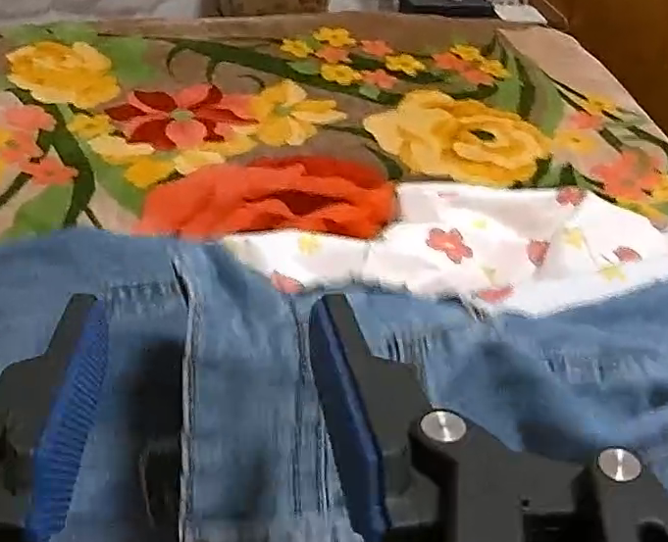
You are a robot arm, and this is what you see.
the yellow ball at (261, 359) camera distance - Yellow ball not visible.
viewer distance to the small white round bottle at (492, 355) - Small white round bottle not visible.
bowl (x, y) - Bowl not found.
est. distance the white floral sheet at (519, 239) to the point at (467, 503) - 609 mm.
